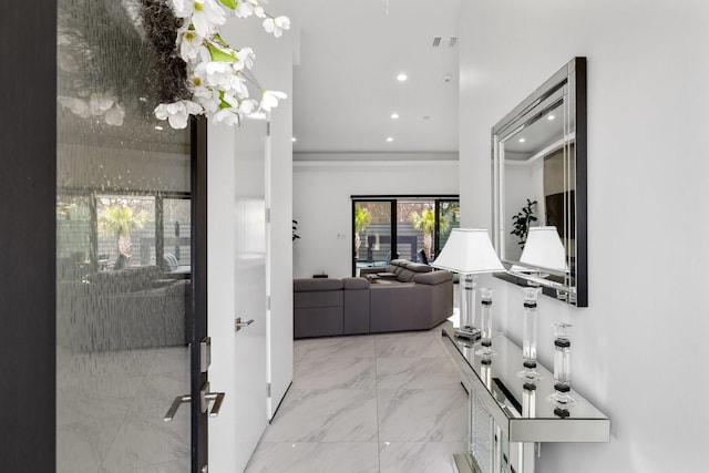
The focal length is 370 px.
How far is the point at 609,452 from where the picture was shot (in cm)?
123

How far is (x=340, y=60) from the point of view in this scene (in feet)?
13.0

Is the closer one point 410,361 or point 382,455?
point 382,455

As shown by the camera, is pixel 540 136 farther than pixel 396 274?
No

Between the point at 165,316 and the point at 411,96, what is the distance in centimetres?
472

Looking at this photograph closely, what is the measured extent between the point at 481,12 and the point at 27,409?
2955mm

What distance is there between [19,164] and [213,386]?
1.62m

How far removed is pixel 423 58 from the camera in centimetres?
391

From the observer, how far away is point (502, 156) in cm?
218

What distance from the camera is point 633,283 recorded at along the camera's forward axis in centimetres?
113

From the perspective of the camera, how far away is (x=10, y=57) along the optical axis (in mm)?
417

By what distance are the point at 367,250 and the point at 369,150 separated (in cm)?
239

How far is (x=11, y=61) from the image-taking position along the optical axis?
42 cm

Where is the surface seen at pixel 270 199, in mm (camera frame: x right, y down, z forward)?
(-610, -267, 2717)

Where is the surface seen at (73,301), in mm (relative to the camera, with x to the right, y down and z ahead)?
(-446, 104, 591)

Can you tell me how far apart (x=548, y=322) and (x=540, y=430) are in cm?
57

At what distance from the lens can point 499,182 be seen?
7.23ft

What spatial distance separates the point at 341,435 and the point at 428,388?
3.41ft

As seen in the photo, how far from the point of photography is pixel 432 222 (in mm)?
8945

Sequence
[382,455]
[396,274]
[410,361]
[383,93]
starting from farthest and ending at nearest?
[396,274] → [383,93] → [410,361] → [382,455]

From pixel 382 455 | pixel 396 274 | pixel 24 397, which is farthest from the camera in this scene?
pixel 396 274

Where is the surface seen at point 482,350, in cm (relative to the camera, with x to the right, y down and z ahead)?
(64, 57, 186)
